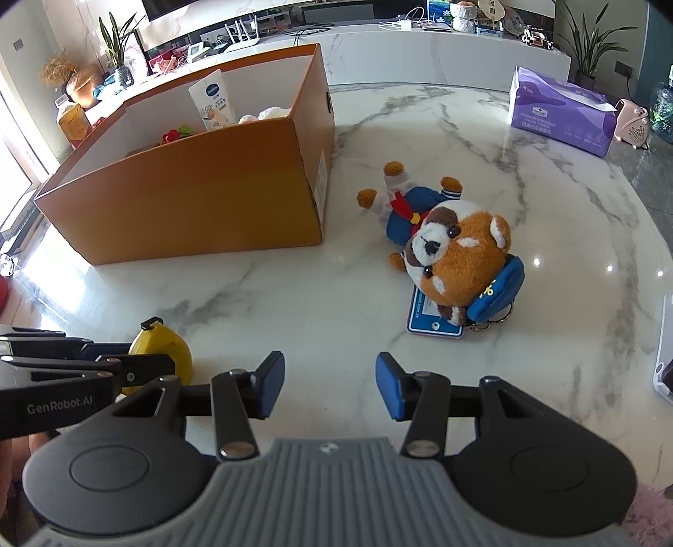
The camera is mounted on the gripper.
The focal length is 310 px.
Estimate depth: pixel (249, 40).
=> 135.3 centimetres
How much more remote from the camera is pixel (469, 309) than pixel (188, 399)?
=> 9.6 centimetres
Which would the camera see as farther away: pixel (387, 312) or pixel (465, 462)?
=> pixel (387, 312)
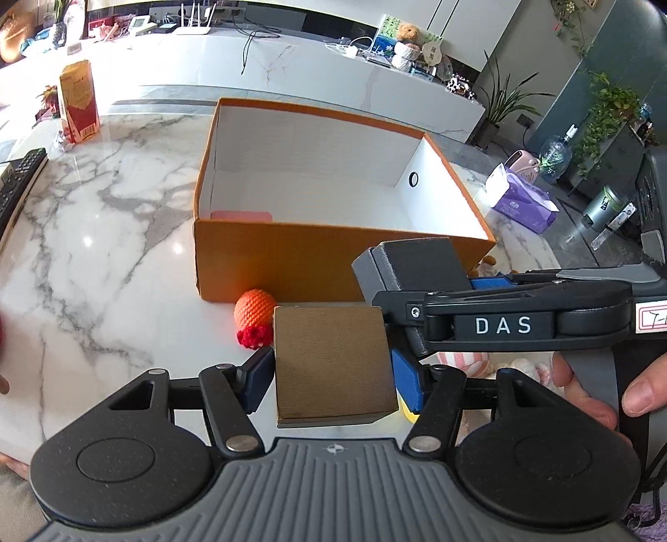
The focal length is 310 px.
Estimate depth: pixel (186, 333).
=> 27.0 centimetres
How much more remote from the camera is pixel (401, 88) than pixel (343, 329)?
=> 136.5 centimetres
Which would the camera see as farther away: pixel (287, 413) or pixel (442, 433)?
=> pixel (287, 413)
